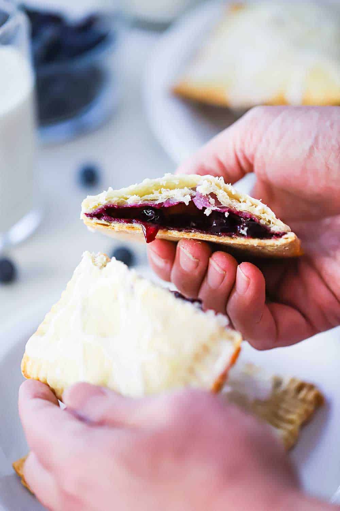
What's the biggest dimension of the pastry half @ (191, 215)? A rough figure will do.

Around 9 cm long.

Tell me the distance from the camera to the blueberry hand pie @ (128, 336). A rough figure will do.

The depth is 32 cm.

Based on this photo, what's the distance between the pastry half @ (191, 215) and the blueberry hand pie @ (128, 336)? A rough figure will do.

Approximately 8 cm.

depth of the pastry half @ (191, 215)
A rough figure will do.

Estimated at 37 cm.

